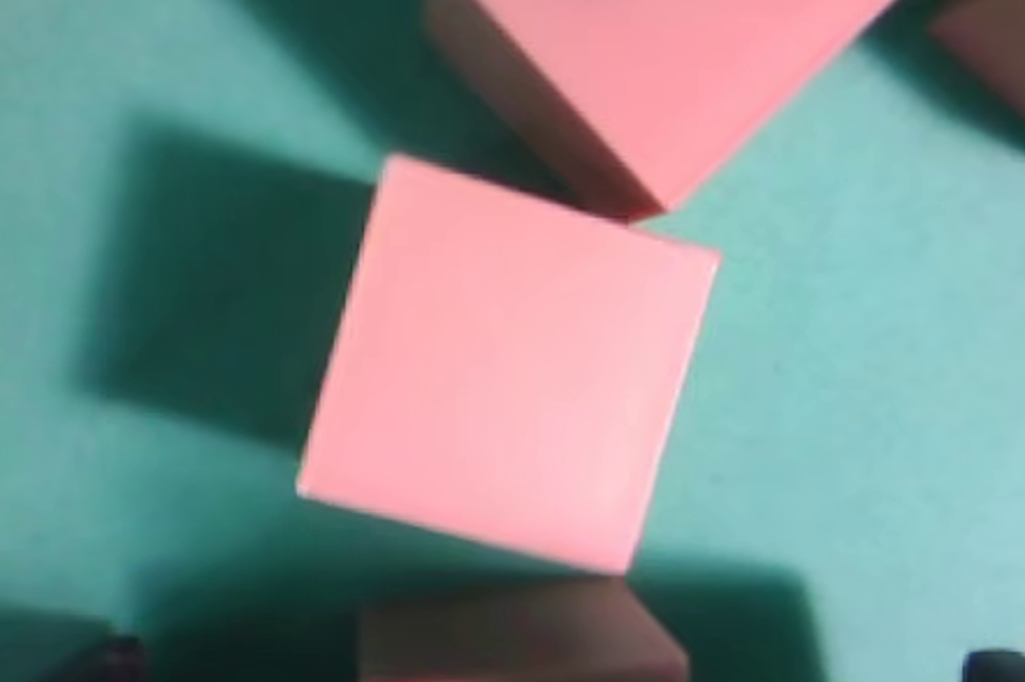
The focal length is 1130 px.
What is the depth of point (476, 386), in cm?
9.5
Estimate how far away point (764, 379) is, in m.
0.131
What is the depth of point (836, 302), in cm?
13.1
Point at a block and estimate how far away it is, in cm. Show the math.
Position in the image: (520, 330)
Edges: (458, 535), (554, 205)
Size in the image = sqrt((554 - 458)**2 + (535 - 205)**2) = 344 px
Actual size ~ 2.9 cm
Distance from the camera = focal length * actual size / size in the image = 1130 * 2.9 / 344 = 9.5 cm
